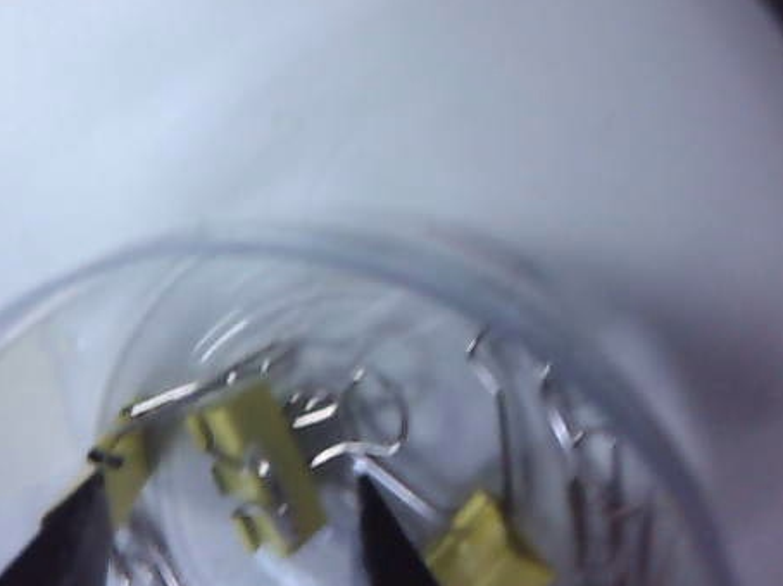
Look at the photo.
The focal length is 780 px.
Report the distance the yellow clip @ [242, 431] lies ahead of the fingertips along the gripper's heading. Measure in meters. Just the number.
0.027

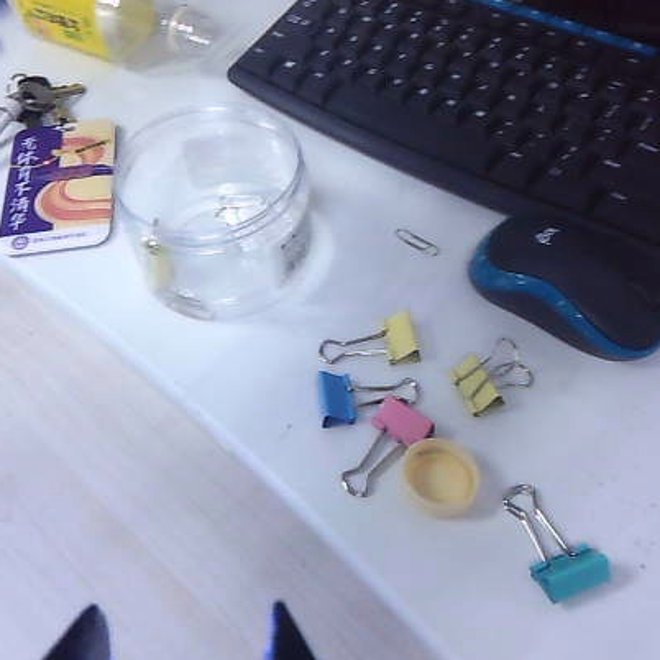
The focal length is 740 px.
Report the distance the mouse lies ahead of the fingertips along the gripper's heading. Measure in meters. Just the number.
0.245

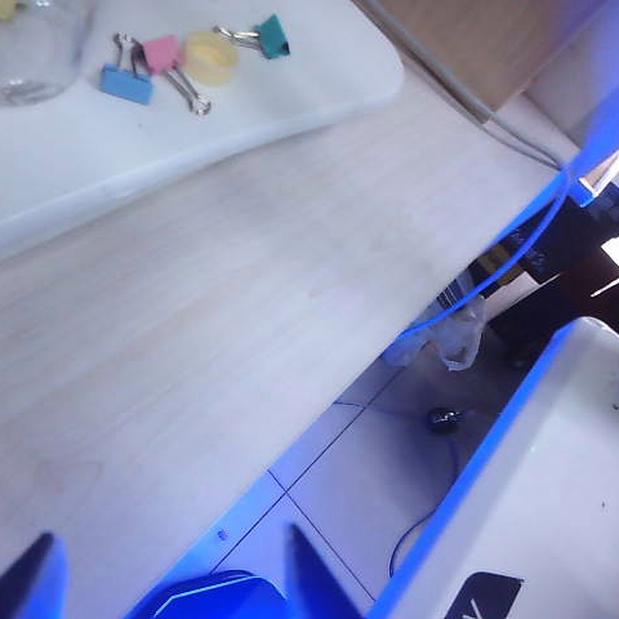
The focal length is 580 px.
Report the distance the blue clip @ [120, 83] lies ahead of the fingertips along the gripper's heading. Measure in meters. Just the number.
0.256

